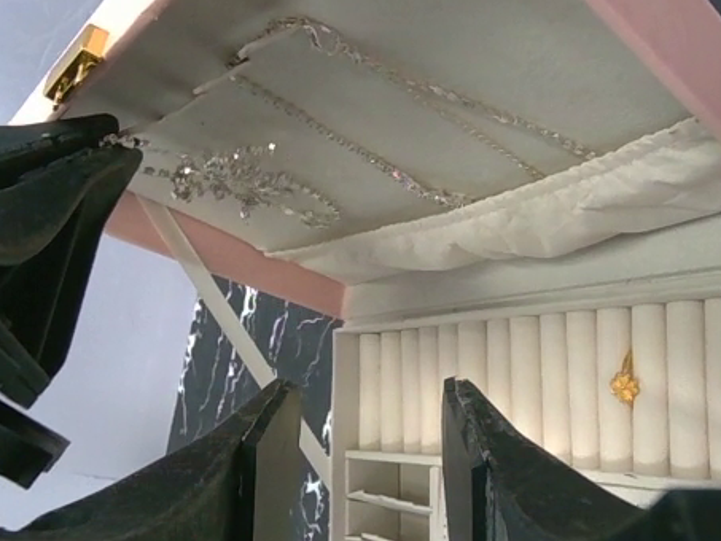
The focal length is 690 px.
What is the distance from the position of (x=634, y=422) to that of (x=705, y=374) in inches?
1.19

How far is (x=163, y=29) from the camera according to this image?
6.42 inches

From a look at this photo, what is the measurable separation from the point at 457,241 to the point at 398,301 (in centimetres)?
9.0

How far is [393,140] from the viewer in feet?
0.671

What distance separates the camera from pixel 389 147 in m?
0.209

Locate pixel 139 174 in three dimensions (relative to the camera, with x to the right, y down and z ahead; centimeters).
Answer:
(-7.7, -3.3, 24.7)

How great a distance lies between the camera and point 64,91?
19.4cm

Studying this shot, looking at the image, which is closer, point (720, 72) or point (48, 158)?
point (720, 72)

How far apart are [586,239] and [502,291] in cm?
6.9

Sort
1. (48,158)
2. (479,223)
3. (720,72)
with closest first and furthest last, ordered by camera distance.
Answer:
(720,72) → (48,158) → (479,223)

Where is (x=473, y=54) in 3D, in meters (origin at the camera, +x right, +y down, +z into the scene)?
(0.026, -0.050, 0.162)

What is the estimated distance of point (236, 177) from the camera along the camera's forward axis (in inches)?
9.61

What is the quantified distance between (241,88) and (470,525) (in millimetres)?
134

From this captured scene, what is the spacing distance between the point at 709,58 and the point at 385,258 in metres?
0.150

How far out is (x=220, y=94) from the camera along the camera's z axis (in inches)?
7.53

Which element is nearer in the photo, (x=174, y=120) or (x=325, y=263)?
(x=174, y=120)

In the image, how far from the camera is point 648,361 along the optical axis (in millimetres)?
233

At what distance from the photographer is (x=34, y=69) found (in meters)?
0.605

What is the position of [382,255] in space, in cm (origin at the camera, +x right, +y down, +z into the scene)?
(0.9, -0.6, 27.9)

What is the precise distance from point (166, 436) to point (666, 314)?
0.578 metres

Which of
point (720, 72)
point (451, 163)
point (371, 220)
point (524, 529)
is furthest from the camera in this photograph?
point (371, 220)

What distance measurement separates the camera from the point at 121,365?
0.713 metres
